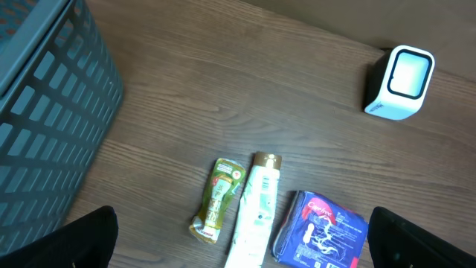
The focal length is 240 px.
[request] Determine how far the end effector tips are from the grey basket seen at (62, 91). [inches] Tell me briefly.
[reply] Looks like 10.4 inches.
